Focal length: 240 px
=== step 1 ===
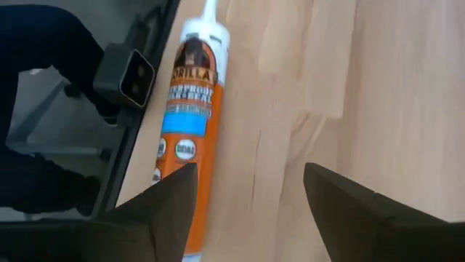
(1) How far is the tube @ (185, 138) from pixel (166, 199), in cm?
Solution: About 11.9 cm
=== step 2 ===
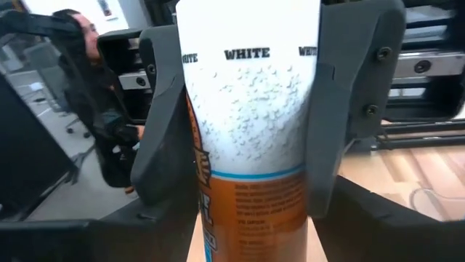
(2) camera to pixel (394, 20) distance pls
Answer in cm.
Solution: About 8.5 cm
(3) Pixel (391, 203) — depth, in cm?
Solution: About 6.7 cm
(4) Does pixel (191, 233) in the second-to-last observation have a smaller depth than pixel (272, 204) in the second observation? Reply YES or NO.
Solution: NO
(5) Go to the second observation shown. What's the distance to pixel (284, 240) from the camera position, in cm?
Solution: About 8.1 cm
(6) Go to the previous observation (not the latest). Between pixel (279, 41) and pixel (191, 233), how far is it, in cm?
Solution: About 20.8 cm
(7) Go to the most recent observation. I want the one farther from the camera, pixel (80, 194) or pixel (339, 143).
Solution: Pixel (80, 194)
